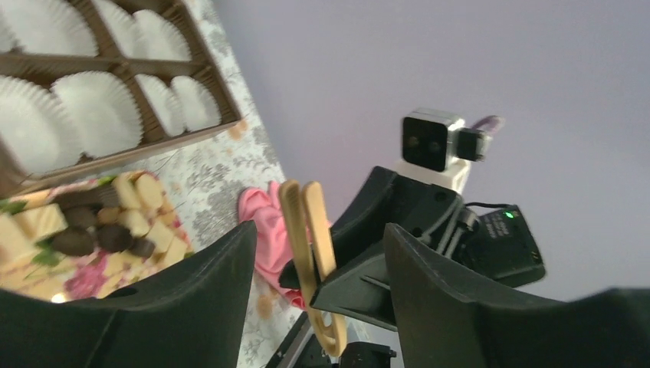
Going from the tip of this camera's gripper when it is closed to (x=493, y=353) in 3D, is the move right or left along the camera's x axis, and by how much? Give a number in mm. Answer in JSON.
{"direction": "right", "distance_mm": 31}

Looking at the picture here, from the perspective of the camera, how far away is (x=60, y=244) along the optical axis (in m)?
0.273

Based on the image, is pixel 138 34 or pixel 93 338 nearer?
pixel 93 338

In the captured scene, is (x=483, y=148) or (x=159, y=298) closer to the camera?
(x=159, y=298)

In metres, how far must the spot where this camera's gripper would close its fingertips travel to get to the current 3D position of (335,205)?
0.612

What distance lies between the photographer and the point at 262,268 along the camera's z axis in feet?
1.630

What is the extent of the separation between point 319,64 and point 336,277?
1.990 ft

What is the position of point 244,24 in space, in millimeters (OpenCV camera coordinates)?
(-182, -361, 726)

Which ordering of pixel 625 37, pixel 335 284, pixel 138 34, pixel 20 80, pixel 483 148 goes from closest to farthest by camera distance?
pixel 335 284
pixel 483 148
pixel 20 80
pixel 138 34
pixel 625 37

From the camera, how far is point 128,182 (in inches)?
13.58

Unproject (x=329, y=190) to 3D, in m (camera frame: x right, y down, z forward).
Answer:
(0.007, 0.006, 0.756)

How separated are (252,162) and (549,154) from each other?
0.552 m

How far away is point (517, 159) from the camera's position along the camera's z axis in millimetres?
628

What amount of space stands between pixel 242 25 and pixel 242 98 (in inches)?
7.88

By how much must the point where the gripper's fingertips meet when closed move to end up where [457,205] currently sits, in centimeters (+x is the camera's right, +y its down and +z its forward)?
(9.1, -0.6, 7.5)

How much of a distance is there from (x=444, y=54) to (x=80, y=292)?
65.2 cm

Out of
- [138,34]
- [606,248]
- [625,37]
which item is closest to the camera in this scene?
[138,34]

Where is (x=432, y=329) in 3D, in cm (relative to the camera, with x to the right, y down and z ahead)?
(2.7, 3.7, 8.5)

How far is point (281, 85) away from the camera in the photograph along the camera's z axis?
28.87 inches

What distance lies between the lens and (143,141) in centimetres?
37.5

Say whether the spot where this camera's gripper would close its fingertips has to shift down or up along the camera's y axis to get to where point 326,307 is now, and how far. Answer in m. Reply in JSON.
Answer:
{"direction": "down", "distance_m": 0.045}

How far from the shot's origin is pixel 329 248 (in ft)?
0.575

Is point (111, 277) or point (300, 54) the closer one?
point (111, 277)

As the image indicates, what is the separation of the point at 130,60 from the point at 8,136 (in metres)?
0.140

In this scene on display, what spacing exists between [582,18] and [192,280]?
72.4 cm

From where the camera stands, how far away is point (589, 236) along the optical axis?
0.622 metres

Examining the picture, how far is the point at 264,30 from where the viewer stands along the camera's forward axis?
0.717m
